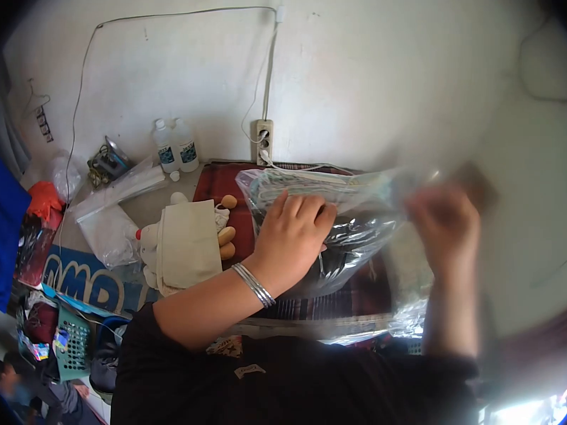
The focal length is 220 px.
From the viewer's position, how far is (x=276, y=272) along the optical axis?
0.25 meters

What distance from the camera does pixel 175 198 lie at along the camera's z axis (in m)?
0.66

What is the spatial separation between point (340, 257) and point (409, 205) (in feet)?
0.61

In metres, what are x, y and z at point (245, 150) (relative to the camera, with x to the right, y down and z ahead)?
(-0.158, -0.256, 0.869)

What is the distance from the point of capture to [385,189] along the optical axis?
0.35m

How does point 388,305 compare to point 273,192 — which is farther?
point 388,305

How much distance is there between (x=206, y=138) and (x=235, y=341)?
0.75 metres

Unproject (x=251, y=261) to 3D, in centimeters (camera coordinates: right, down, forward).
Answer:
(-3.8, 5.9, 25.9)

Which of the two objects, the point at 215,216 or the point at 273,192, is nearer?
the point at 273,192

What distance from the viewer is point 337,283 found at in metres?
0.44

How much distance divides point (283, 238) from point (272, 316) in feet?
1.20

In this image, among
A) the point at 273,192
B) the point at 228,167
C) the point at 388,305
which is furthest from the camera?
the point at 228,167

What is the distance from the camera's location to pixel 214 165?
843mm

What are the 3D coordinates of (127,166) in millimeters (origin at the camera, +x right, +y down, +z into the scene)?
(-706, -217, 783)

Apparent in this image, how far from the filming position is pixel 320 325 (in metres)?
0.51

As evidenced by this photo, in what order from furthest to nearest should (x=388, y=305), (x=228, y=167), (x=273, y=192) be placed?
(x=228, y=167) → (x=388, y=305) → (x=273, y=192)

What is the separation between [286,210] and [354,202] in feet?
0.38

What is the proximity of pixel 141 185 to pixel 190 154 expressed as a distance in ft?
0.77

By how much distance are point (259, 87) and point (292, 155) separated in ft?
1.09

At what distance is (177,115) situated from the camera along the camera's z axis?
0.70 meters

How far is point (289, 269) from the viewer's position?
256 mm

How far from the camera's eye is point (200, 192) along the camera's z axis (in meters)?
0.74
